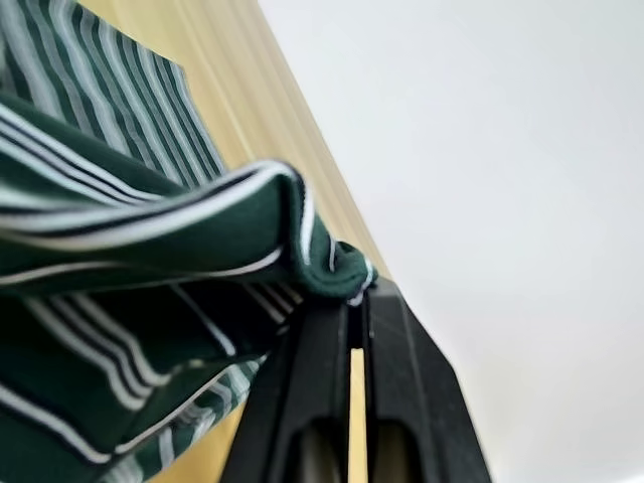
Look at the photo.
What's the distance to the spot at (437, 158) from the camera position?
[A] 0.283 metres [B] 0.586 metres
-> B
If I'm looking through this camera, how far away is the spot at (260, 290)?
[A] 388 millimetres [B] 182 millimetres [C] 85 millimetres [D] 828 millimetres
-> C
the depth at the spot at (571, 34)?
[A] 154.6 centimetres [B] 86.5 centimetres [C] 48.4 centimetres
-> C
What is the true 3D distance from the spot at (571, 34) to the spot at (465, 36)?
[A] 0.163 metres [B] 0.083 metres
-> A
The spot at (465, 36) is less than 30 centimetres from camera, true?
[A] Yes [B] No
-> B
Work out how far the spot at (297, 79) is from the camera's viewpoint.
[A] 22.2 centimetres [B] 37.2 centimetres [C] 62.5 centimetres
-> C
